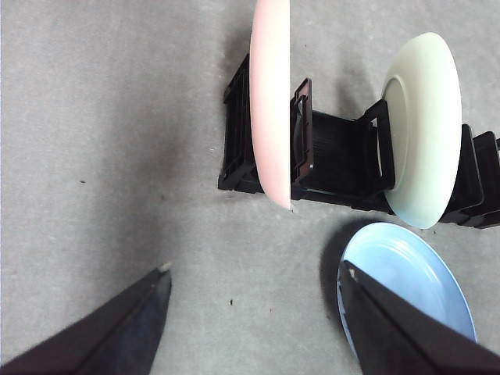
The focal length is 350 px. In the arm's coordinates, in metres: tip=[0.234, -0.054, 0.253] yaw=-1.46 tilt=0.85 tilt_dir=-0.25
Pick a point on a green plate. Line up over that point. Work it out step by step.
Green plate: at (422, 126)
Where the gripper would land: (161, 319)
Gap right in the image ≈ 0.178 m
Gap up in the image ≈ 0.146 m
Image right, in the arm's axes = (cos(yaw), sin(yaw)) = (cos(-1.46), sin(-1.46)) = (0.111, -0.994)
Image up, in the arm's axes = (-sin(yaw), cos(yaw)) = (0.994, 0.111)
Move = gap right * image right + gap up * image up = 0.178 * (0.111, -0.994) + 0.146 * (0.994, 0.111) = (0.165, -0.161) m
New position = tip + move = (0.234, -0.054) + (0.165, -0.161) = (0.399, -0.215) m
Distance to move = sqrt(0.165^2 + (-0.161)^2) = 0.231 m
Lined up already (within 0.02 m)? 0.231 >= 0.02, so no
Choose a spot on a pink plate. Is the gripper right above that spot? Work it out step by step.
Pink plate: at (269, 102)
Where the gripper would land: (161, 319)
Gap right in the image ≈ 0.034 m
Gap up in the image ≈ 0.126 m
Image right, in the arm's axes = (cos(yaw), sin(yaw)) = (cos(-1.46), sin(-1.46)) = (0.111, -0.994)
Image up, in the arm's axes = (-sin(yaw), cos(yaw)) = (0.994, 0.111)
Move = gap right * image right + gap up * image up = 0.034 * (0.111, -0.994) + 0.126 * (0.994, 0.111) = (0.129, -0.020) m
New position = tip + move = (0.234, -0.054) + (0.129, -0.020) = (0.363, -0.074) m
Distance to move = sqrt(0.129^2 + (-0.020)^2) = 0.131 m
Lined up (within 0.02 m)? 0.131 >= 0.02, so no
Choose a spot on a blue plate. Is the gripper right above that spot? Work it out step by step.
Blue plate: at (406, 273)
Where the gripper would land: (161, 319)
Gap right in the image ≈ 0.289 m
Gap up in the image ≈ 0.057 m
Image right, in the arm's axes = (cos(yaw), sin(yaw)) = (cos(-1.46), sin(-1.46)) = (0.111, -0.994)
Image up, in the arm's axes = (-sin(yaw), cos(yaw)) = (0.994, 0.111)
Move = gap right * image right + gap up * image up = 0.289 * (0.111, -0.994) + 0.057 * (0.994, 0.111) = (0.089, -0.281) m
New position = tip + move = (0.234, -0.054) + (0.089, -0.281) = (0.323, -0.335) m
Distance to move = sqrt(0.089^2 + (-0.281)^2) = 0.295 m
Lined up (within 0.02 m)? 0.295 >= 0.02, so no
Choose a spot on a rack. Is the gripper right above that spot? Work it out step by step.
Rack: at (336, 156)
Where the gripper would land: (161, 319)
Gap right in the image ≈ 0.192 m
Gap up in the image ≈ 0.194 m
Image right, in the arm's axes = (cos(yaw), sin(yaw)) = (cos(-1.46), sin(-1.46)) = (0.111, -0.994)
Image up, in the arm's axes = (-sin(yaw), cos(yaw)) = (0.994, 0.111)
Move = gap right * image right + gap up * image up = 0.192 * (0.111, -0.994) + 0.194 * (0.994, 0.111) = (0.214, -0.169) m
New position = tip + move = (0.234, -0.054) + (0.214, -0.169) = (0.448, -0.223) m
Distance to move = sqrt(0.214^2 + (-0.169)^2) = 0.273 m
Lined up (within 0.02 m)? 0.273 >= 0.02, so no
